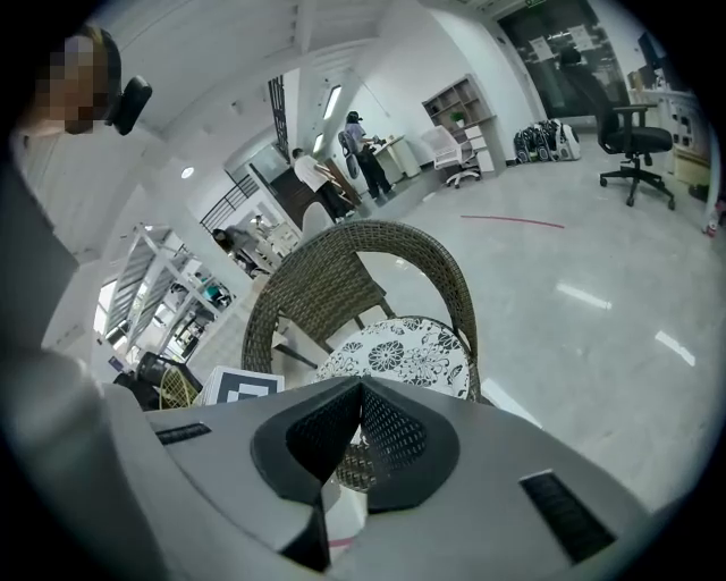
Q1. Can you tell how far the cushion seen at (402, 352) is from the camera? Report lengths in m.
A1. 0.35 metres

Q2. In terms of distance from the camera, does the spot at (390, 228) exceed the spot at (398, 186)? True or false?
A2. false

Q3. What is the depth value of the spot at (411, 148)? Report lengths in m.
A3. 2.56 metres

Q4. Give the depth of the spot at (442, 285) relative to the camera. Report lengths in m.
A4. 0.30 metres

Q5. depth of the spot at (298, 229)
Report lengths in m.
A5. 3.42 metres

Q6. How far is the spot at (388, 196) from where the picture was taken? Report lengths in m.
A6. 2.45 metres

